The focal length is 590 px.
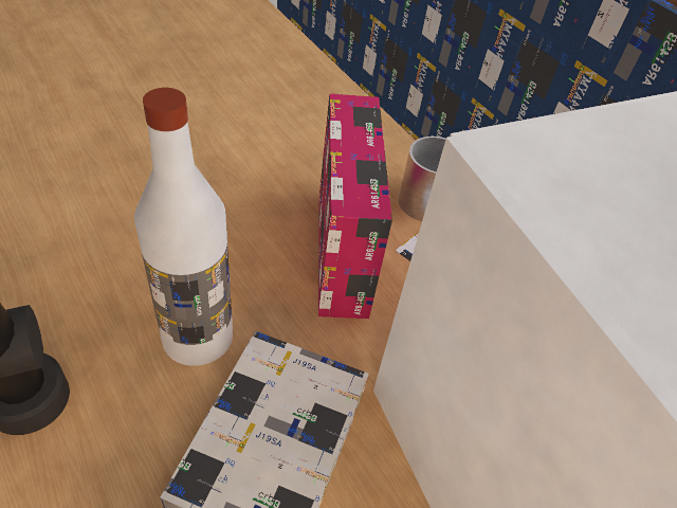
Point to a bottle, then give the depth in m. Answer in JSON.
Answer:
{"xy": [183, 239], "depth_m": 0.482}

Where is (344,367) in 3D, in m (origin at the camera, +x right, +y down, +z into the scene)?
(0.006, 0.116, 0.606)

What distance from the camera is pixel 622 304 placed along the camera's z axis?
0.985 feet

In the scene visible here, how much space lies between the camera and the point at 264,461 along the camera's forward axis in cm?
53.4

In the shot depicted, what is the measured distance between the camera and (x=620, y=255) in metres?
0.32

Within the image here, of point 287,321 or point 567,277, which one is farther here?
point 287,321

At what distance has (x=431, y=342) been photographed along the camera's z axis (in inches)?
18.40

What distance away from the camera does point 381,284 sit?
0.72 m

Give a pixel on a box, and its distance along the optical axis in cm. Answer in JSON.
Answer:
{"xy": [352, 207], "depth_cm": 56.9}

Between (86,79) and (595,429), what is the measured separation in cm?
90.1

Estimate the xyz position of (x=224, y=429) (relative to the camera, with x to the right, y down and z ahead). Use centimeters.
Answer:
(-10.6, 16.3, 55.1)

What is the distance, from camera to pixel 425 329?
471mm

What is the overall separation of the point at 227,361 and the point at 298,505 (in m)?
0.18

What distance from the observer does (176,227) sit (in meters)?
0.48

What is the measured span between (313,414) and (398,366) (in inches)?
3.82

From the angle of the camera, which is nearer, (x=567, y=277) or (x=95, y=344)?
(x=567, y=277)

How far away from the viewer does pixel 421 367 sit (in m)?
0.49

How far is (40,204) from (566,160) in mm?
643

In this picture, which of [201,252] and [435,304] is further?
[201,252]
